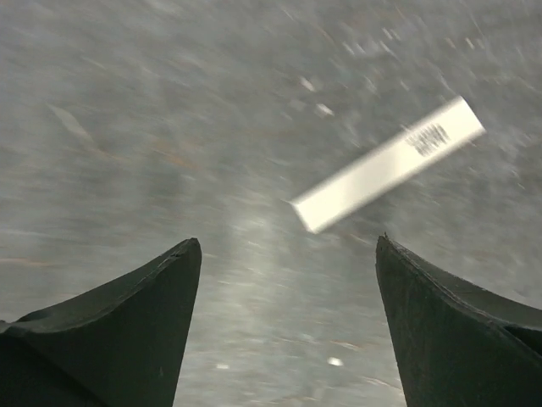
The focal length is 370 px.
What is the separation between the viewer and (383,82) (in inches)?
11.10

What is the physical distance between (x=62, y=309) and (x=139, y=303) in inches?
0.65

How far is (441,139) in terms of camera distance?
26.9cm

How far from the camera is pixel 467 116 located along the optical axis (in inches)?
10.43

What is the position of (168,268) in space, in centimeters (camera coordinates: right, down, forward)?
(-3.1, 2.0, 11.2)

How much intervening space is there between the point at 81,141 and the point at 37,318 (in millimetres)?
315

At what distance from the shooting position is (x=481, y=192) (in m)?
0.264

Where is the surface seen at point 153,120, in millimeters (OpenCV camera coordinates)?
(-104, -74, 333)

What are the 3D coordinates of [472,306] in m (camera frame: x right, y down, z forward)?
(0.044, 0.022, 0.077)

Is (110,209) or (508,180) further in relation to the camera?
(110,209)

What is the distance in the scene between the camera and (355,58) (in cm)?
28.7

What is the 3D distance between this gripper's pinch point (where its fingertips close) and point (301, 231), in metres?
0.152

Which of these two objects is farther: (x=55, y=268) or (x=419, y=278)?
(x=55, y=268)

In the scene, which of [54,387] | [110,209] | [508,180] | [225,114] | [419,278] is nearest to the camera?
[54,387]

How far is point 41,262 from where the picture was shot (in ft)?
1.203

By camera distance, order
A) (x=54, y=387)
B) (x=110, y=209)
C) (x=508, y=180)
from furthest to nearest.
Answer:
(x=110, y=209) > (x=508, y=180) > (x=54, y=387)

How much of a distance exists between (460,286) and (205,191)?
0.255 meters

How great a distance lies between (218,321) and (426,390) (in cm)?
24.7

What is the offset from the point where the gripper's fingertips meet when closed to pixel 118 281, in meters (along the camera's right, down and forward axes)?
(-0.047, 0.003, -0.050)

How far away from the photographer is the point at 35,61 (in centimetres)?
36.6

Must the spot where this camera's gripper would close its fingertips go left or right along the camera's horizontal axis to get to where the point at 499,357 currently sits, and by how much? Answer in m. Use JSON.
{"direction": "right", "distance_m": 0.032}

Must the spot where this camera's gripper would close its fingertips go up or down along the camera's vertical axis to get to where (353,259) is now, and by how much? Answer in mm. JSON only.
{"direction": "down", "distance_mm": 27}

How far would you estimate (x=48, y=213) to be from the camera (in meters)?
0.364

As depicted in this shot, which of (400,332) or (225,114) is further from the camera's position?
(225,114)

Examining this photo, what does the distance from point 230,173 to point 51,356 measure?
0.855ft

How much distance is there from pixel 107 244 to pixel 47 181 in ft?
0.293

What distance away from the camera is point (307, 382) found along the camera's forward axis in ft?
0.984
